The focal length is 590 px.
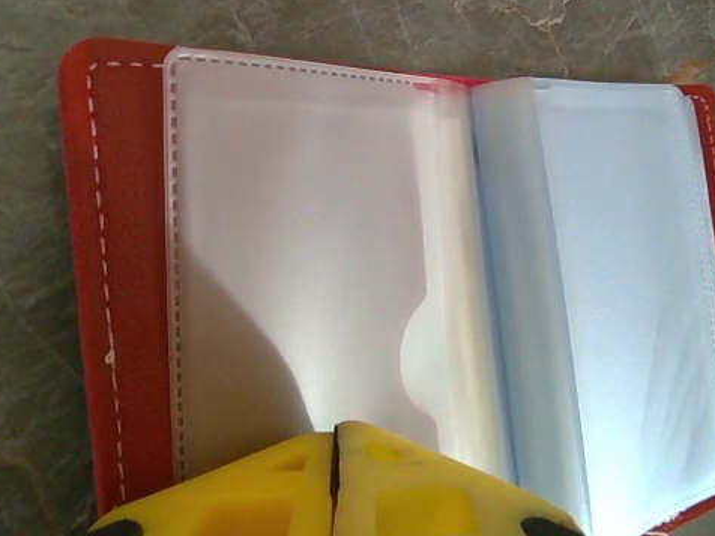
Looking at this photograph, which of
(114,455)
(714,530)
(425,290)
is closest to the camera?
(114,455)

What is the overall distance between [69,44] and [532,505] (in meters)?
0.09

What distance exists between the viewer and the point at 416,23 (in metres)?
0.12

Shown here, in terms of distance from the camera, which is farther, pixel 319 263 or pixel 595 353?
pixel 595 353

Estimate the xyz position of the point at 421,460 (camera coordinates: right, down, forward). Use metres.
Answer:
(0.008, 0.025, 0.078)

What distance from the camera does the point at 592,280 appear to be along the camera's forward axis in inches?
4.81

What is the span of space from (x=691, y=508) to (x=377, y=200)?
10.3cm

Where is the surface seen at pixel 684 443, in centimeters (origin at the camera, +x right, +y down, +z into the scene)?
(7.3, 3.9, 13.6)

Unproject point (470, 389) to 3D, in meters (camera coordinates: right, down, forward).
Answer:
(0.021, 0.023, 0.114)

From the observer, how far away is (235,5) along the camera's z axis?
9.6 cm

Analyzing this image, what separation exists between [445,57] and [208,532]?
0.10 m

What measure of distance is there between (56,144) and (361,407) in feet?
0.20

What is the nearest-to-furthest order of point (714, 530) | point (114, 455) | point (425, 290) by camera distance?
point (114, 455), point (425, 290), point (714, 530)

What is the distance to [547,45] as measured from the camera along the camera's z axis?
13.5 cm

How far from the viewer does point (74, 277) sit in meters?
0.08

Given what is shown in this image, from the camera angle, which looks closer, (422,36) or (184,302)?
(184,302)

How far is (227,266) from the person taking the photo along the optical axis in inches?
3.41

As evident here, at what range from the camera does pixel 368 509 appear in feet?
0.22

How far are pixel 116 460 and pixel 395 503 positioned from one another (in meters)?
0.04

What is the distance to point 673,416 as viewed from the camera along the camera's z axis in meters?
0.13

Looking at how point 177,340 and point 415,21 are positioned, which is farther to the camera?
point 415,21

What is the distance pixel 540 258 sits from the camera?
4.48 inches

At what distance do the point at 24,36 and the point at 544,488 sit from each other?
0.12 meters
